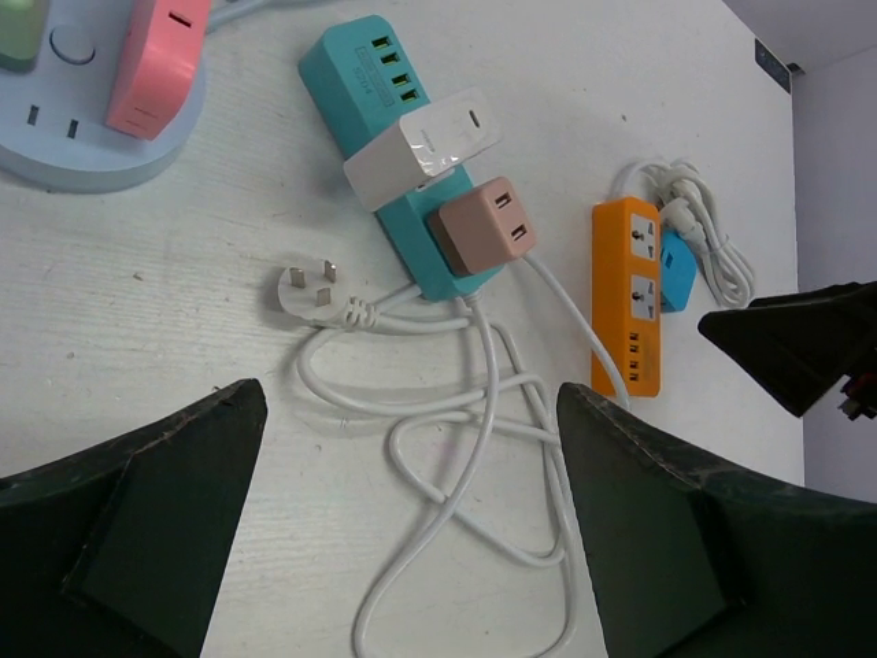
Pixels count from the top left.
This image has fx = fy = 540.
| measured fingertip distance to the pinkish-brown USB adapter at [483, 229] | 14.3 centimetres |
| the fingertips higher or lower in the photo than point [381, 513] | higher |
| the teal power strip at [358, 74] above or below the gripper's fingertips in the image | above |
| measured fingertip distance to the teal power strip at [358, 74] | 20.4 centimetres |
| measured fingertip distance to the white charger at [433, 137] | 13.2 centimetres |
